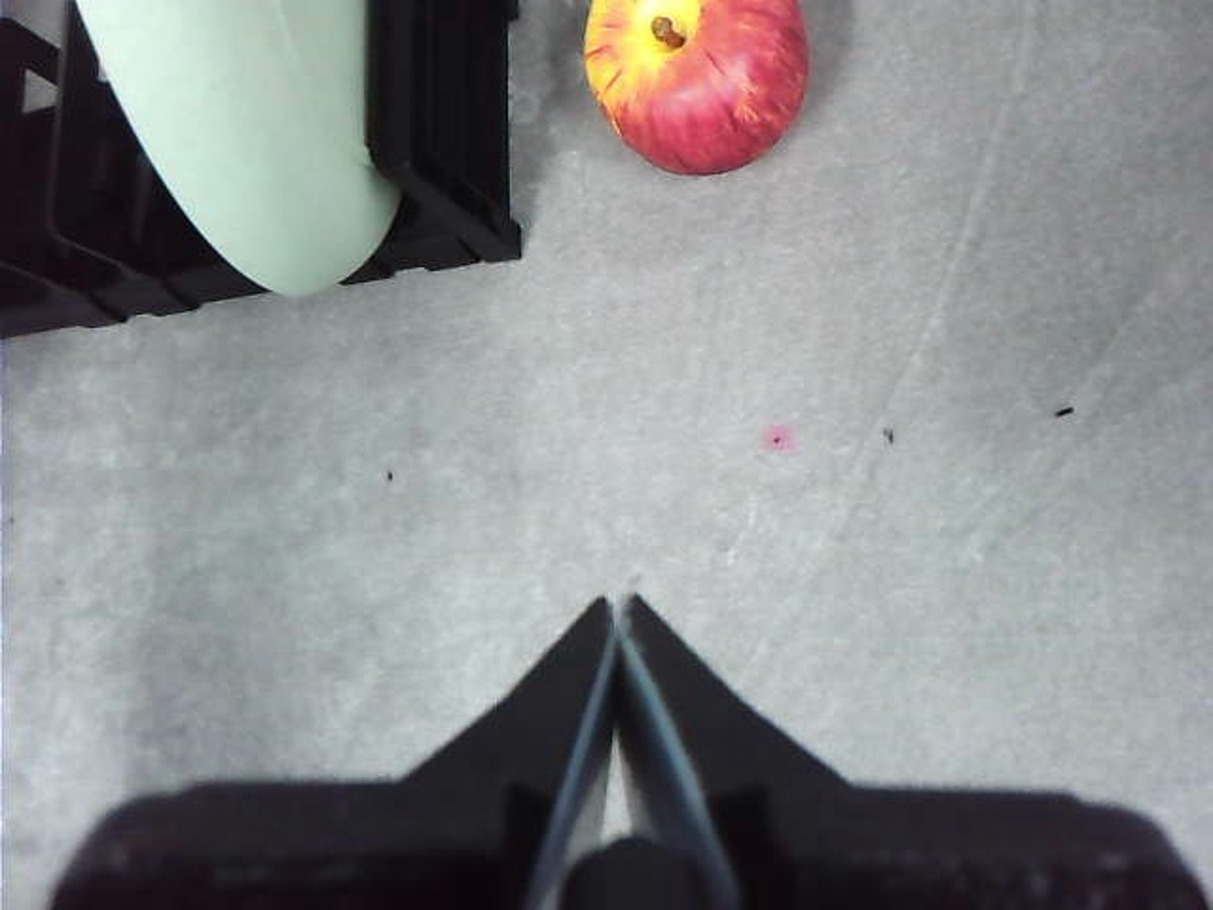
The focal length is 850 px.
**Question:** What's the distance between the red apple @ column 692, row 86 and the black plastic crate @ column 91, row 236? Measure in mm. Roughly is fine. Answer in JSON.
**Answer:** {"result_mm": 251}

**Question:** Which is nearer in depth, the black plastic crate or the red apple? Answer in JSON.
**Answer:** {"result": "red apple"}

